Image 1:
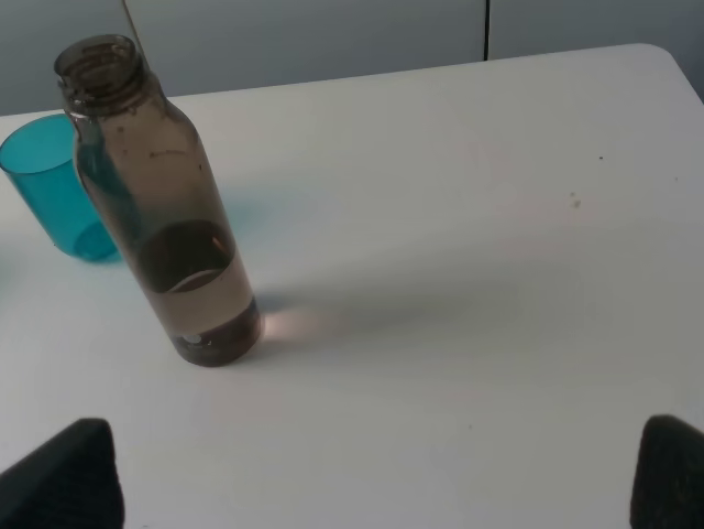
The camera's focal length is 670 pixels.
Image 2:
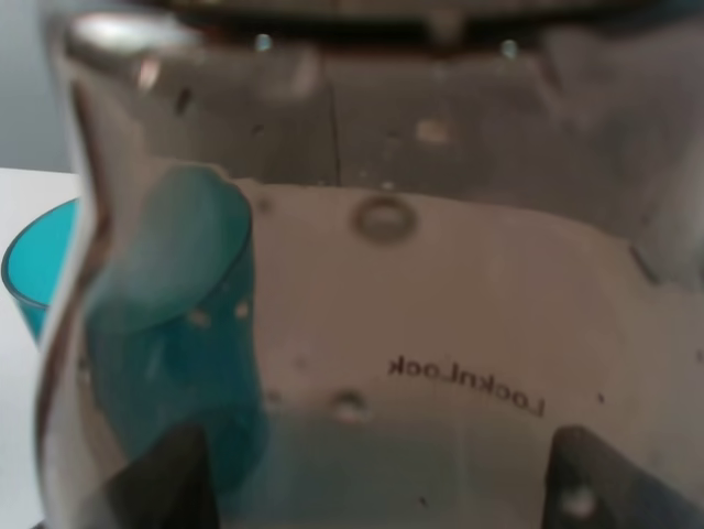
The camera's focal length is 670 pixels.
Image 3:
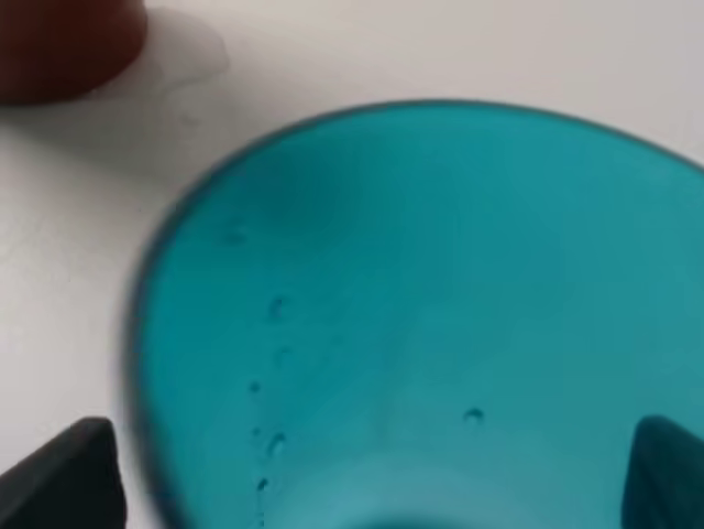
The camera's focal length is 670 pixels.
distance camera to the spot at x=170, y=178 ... 18.8 cm
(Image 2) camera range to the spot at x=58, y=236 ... 22.4 cm
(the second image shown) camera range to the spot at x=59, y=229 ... 22.4 cm
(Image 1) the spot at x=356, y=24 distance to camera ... 75.3 cm
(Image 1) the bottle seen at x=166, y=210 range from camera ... 33.7 cm
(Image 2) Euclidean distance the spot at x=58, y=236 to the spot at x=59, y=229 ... 0.2 cm
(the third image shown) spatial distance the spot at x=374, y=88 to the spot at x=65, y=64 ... 9.2 cm
